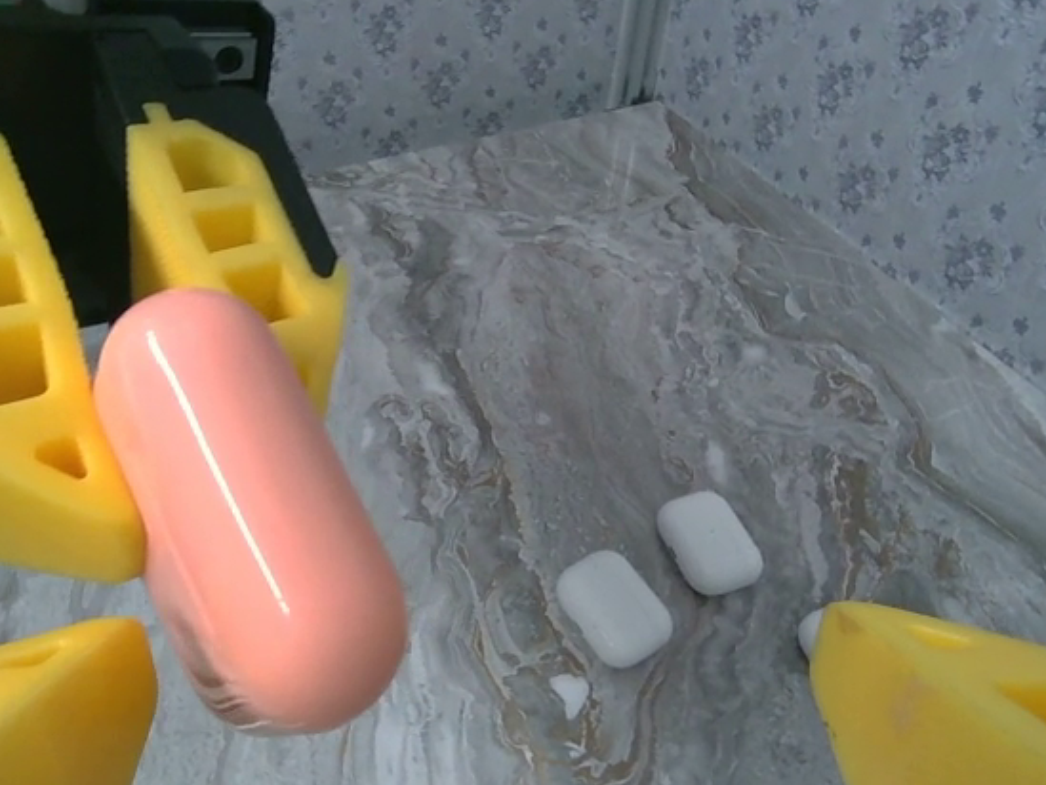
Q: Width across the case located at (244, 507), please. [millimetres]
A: roughly 26 mm
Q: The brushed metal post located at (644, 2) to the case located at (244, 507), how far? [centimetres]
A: roughly 85 cm
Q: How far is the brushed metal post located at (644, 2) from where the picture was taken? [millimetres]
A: roughly 797 mm
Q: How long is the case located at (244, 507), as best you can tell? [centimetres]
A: roughly 5 cm
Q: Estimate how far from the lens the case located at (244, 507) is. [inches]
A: roughly 3 in
